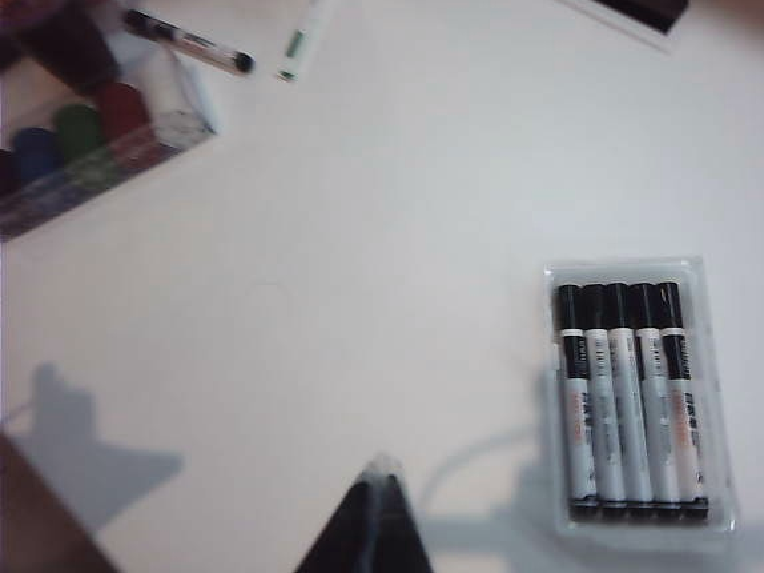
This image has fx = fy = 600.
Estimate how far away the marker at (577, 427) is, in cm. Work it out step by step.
Physical size ~ 14.4 cm
Opposite edges: (568, 285), (583, 515)
Apparent size = sqrt((583 - 568)**2 + (515 - 285)**2) = 230 px
Distance = focal length * physical size / apparent size = 600 * 14.4 / 230 = 37.6 cm
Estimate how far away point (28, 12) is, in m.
0.45
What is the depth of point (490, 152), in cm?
47.5
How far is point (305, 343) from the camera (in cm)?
44.3
